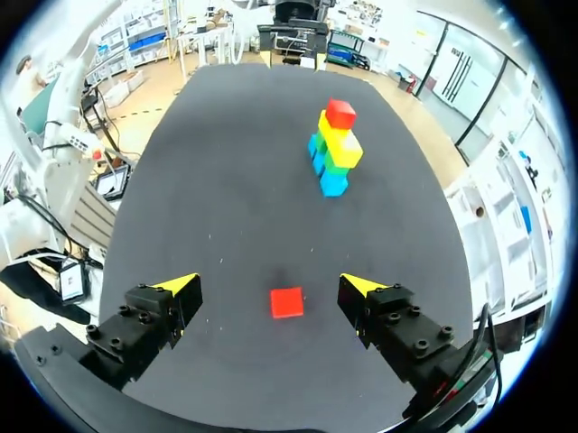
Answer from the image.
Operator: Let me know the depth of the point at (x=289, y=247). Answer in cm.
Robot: I'd estimate 23.7 centimetres.
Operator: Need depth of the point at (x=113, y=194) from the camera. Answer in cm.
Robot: That's 67.5 centimetres.
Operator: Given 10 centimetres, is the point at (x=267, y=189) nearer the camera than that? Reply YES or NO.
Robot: NO
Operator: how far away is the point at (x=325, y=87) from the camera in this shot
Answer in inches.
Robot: Looks like 19.3 inches.
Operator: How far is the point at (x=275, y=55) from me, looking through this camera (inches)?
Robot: Roughly 106.2 inches.
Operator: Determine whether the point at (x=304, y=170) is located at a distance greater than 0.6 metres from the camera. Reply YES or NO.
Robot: NO
